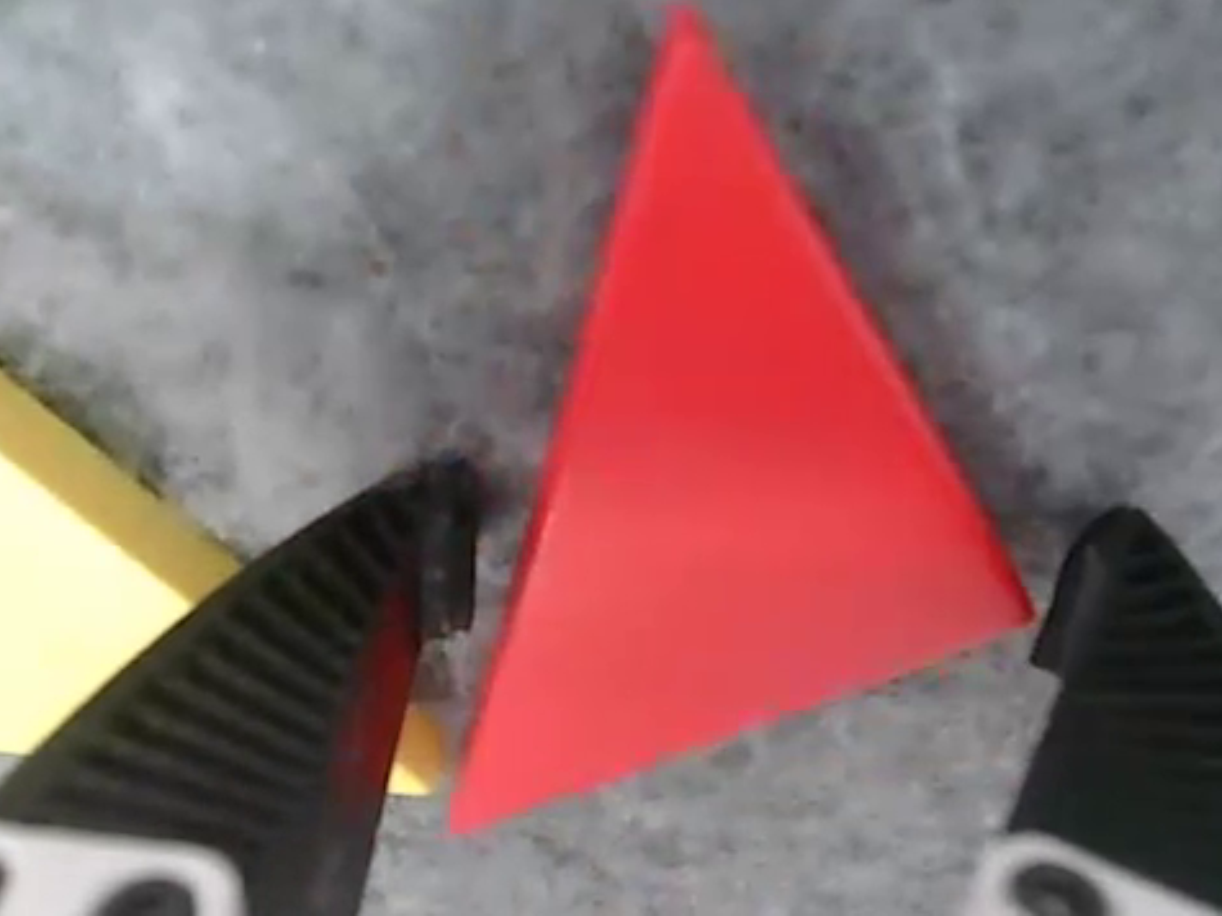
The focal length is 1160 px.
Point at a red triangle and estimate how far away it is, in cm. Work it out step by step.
Position in the image: (757, 541)
Edge pixels: (562, 416), (993, 536)
Size in pixels = √((993 − 562)² + (536 − 416)²) = 447 px
Real size ≈ 4.2 cm
Distance from the camera = focal length × real size / size in pixels = 1160 × 4.2 / 447 = 10.9 cm
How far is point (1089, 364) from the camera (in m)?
0.107
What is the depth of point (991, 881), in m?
0.073
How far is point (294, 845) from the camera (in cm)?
7.9
